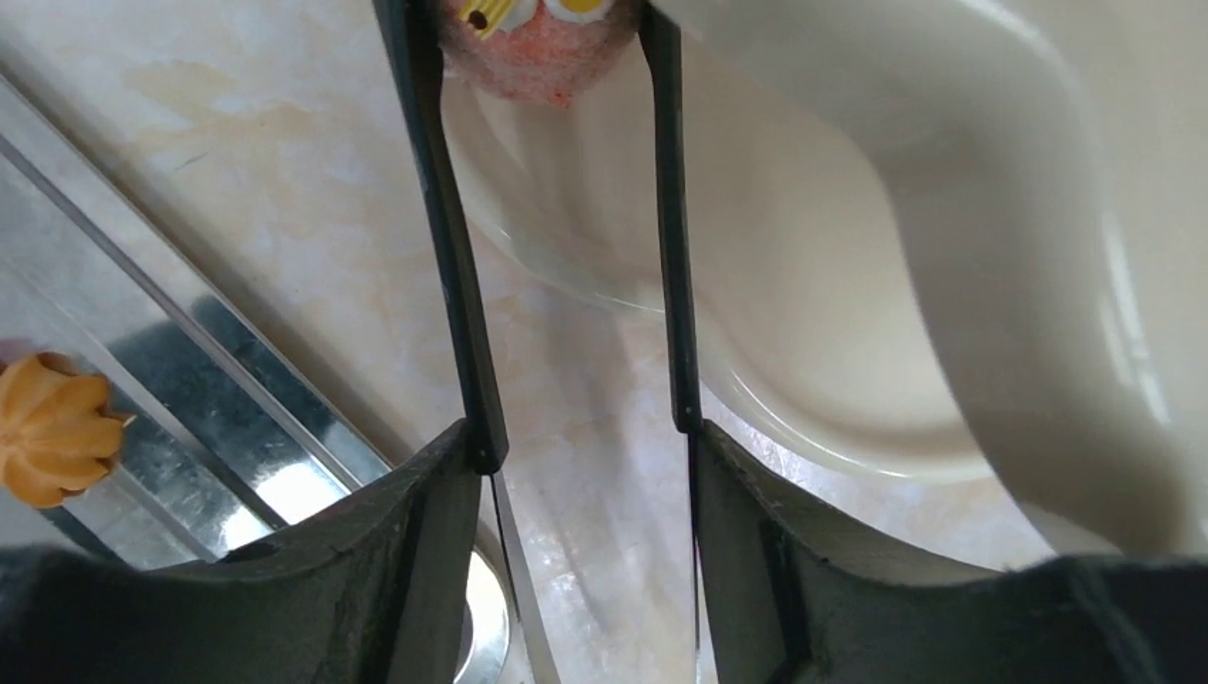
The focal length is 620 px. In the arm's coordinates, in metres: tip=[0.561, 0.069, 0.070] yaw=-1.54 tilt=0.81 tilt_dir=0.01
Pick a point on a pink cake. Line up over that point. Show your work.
Pink cake: at (534, 57)
Where the gripper would land: (587, 405)
Gap right in the picture ≈ -0.012 m
Gap up in the picture ≈ 0.084 m
Picture right, in the arm's axes = (cos(yaw), sin(yaw)) = (cos(-1.54), sin(-1.54)) = (0.031, -1.000)
Picture up, in the arm's axes = (-sin(yaw), cos(yaw)) = (1.000, 0.031)
Move = gap right * picture right + gap up * picture up = -0.012 * (0.031, -1.000) + 0.084 * (1.000, 0.031) = (0.084, 0.015) m
Target = tip + move = (0.561, 0.069) + (0.084, 0.015) = (0.645, 0.084) m
Distance to move = sqrt(0.084^2 + 0.015^2) = 0.085 m
Lined up to begin with (within 0.02 m)? 0.085 >= 0.02, so no
